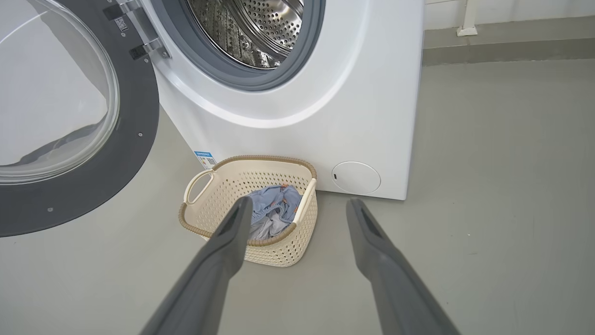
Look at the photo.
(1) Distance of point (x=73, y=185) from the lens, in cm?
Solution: 42.2 centimeters.
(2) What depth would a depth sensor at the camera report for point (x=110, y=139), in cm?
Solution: 44.1 centimeters.
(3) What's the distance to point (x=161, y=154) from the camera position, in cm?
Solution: 96.7 centimeters.
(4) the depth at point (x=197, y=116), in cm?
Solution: 57.2 centimeters.
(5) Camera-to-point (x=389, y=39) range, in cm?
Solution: 31.5 centimeters.
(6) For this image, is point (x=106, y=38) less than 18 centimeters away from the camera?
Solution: Nope.
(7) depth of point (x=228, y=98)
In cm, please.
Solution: 51.7 centimeters.
